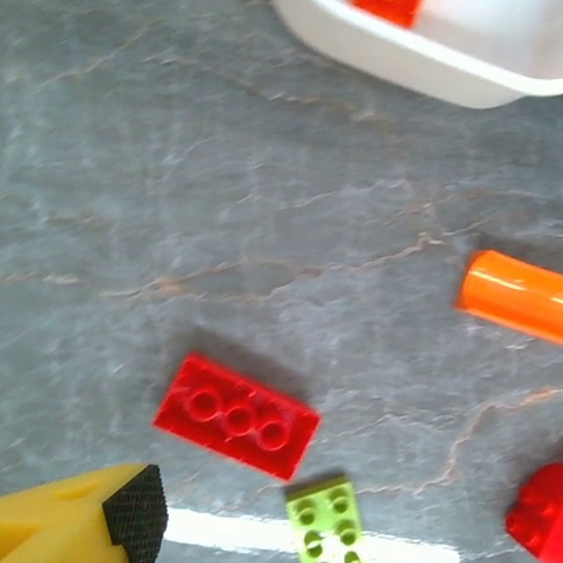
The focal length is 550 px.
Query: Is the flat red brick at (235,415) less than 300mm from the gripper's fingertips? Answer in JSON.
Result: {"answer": true}
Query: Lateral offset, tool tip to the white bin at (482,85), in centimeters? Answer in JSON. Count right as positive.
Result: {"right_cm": 4.4}
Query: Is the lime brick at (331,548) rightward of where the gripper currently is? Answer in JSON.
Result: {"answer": false}
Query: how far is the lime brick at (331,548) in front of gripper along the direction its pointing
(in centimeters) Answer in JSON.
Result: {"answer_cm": 10.7}
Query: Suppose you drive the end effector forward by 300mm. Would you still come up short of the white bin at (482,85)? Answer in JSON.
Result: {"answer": false}
